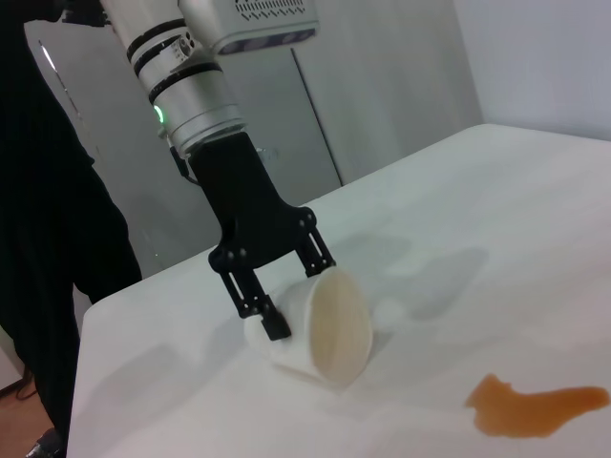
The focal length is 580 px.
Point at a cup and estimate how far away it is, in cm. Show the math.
Pixel: (334, 328)
Endpoints: (284, 290), (356, 377)
Size in the image = sqrt((356 - 284)**2 + (377 - 290)**2) = 113 px
Actual size ~ 8.1 cm
Distance = focal length * actual size / size in the image = 580 * 8.1 / 113 = 41.6 cm
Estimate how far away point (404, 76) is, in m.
1.327
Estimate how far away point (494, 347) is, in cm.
38.7
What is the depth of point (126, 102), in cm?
192.4
